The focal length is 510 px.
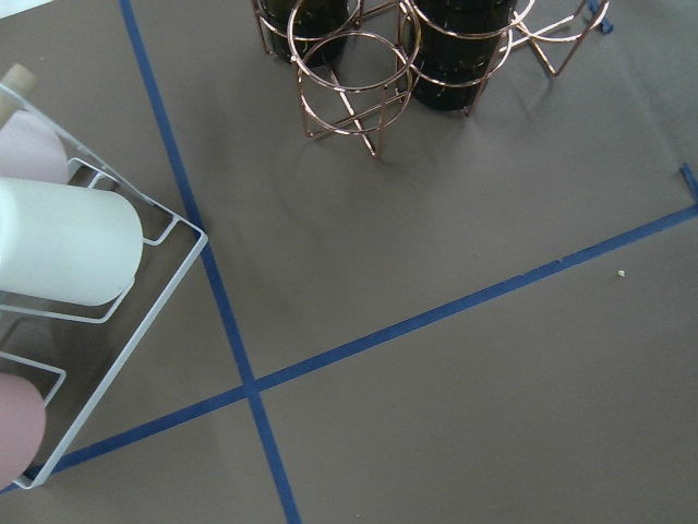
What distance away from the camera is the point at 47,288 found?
29.0 cm

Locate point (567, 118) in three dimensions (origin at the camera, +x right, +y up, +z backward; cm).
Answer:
(19.0, 12.8, -44.1)

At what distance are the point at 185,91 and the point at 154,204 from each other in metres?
0.108

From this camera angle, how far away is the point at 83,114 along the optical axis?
1.456ft

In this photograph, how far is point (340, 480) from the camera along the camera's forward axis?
38.0 cm

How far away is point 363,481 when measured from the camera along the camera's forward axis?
14.95 inches

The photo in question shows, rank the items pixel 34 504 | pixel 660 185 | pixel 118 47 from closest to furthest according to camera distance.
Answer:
pixel 34 504, pixel 660 185, pixel 118 47

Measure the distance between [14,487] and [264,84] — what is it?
37.8cm

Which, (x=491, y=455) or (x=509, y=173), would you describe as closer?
(x=491, y=455)

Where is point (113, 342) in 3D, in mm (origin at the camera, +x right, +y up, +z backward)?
(-186, -61, -401)

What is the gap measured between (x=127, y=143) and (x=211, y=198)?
0.090 metres

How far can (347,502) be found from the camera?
1.236 ft

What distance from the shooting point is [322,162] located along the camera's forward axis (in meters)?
0.434

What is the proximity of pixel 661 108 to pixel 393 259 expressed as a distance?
0.273 metres

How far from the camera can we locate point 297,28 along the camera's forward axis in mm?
396

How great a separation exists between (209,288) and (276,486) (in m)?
0.161

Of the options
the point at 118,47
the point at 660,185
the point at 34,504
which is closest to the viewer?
the point at 34,504

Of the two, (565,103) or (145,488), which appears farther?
(565,103)

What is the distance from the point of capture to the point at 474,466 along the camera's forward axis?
382 mm

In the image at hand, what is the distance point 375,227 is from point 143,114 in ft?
0.744

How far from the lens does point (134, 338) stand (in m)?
0.400

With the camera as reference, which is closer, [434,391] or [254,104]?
[434,391]

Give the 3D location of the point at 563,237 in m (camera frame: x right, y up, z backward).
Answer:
(0.176, 0.023, -0.419)
